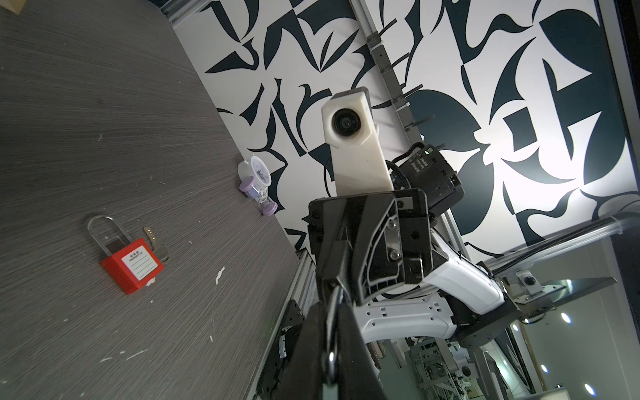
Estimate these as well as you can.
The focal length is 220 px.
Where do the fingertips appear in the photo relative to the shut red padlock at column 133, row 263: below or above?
The fingertips appear below the shut red padlock at column 133, row 263 in the photo.
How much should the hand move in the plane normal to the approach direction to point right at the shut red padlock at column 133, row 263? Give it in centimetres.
Go 21.8 cm to the left and 9.5 cm down.
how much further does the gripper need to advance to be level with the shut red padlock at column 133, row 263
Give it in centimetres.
13.4 cm or so.
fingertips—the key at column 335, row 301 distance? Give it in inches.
Around 0.3 in to the key at column 335, row 301.
